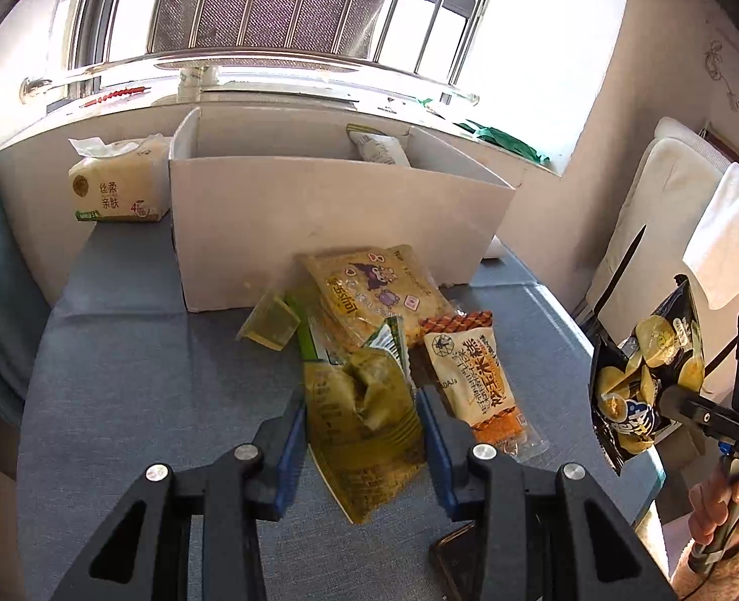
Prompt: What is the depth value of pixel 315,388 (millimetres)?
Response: 99

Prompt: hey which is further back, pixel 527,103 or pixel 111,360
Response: pixel 527,103

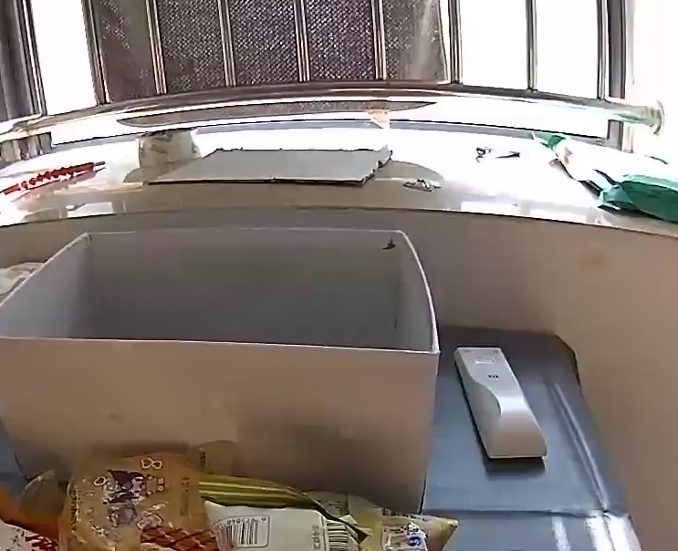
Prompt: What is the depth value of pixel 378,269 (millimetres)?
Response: 475

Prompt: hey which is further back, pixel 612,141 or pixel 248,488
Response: pixel 612,141

